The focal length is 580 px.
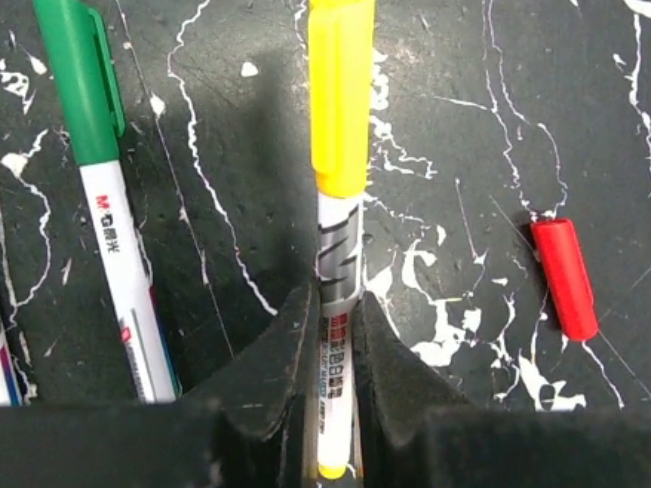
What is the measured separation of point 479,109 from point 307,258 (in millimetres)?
69

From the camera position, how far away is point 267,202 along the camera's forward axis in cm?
16.8

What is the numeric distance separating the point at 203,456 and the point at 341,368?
0.11 m

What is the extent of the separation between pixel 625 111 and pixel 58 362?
18.9 cm

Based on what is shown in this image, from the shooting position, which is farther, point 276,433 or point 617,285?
point 617,285

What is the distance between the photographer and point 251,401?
80 millimetres

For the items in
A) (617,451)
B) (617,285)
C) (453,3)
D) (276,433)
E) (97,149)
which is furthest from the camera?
(617,285)

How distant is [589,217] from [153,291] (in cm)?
14.0

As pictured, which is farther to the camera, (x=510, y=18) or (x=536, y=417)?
(x=510, y=18)

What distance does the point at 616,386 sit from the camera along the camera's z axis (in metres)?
0.20

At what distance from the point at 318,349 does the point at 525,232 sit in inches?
3.39

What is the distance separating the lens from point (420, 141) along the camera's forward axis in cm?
17.4

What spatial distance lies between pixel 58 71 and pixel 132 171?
0.03 metres

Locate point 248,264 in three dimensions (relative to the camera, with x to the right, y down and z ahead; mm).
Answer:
(-22, 6, 170)

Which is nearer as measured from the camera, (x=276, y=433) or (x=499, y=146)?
(x=276, y=433)

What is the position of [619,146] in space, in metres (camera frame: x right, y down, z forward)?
(0.097, -0.032, 0.187)

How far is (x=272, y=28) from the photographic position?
6.30 inches

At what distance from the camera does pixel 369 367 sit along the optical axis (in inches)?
3.68

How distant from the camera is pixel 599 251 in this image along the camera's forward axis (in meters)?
0.19

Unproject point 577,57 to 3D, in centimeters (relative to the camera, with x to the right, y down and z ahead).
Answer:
(8.0, -5.9, 17.9)

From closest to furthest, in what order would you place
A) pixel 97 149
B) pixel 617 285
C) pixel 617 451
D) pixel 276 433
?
pixel 617 451
pixel 276 433
pixel 97 149
pixel 617 285

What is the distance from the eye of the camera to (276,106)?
0.538 ft

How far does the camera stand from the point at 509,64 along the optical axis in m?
0.17
